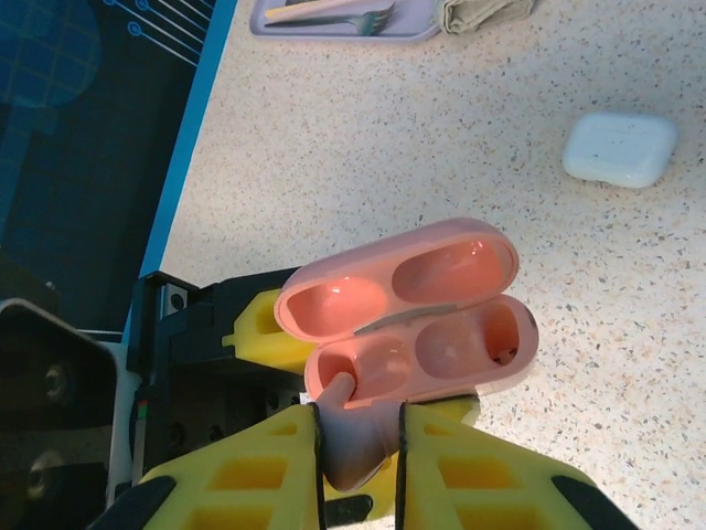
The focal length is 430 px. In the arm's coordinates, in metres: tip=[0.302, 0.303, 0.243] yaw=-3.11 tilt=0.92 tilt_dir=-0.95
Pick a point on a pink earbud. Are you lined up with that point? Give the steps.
Pink earbud: pixel (355, 437)
Where the gripper would land if it went straight down: (360, 430)
Error right in the image ~ 0.005 m
Error up in the image ~ 0.000 m
Image right, in the arm's axes = (cos(yaw), sin(yaw)) = (cos(-3.11), sin(-3.11)) = (-1.000, -0.032)
Image up, in the arm's axes = (-sin(yaw), cos(yaw)) = (0.032, -1.000)
Move = error right * image right + error up * image up = 0.005 * (-1.000, -0.032) + 0.000 * (0.032, -1.000) = (-0.005, 0.000) m
New position = tip + move = (0.302, 0.303) + (-0.005, 0.000) = (0.297, 0.303) m
Distance to move = sqrt((-0.005)**2 + 0.000**2) = 0.005 m
Lined up (within 0.02 m)? 0.005 < 0.02, so yes
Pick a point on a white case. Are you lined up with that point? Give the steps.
White case: pixel (620, 147)
Where the gripper would land if it went straight down: (360, 430)
Error right in the image ~ 0.049 m
Error up in the image ~ 0.149 m
Image right, in the arm's axes = (cos(yaw), sin(yaw)) = (cos(-3.11), sin(-3.11)) = (-1.000, -0.032)
Image up, in the arm's axes = (-sin(yaw), cos(yaw)) = (0.032, -1.000)
Move = error right * image right + error up * image up = 0.049 * (-1.000, -0.032) + 0.149 * (0.032, -1.000) = (-0.044, -0.151) m
New position = tip + move = (0.302, 0.303) + (-0.044, -0.151) = (0.258, 0.152) m
Distance to move = sqrt((-0.044)**2 + (-0.151)**2) = 0.157 m
Lined up (within 0.02 m)? 0.157 >= 0.02, so no
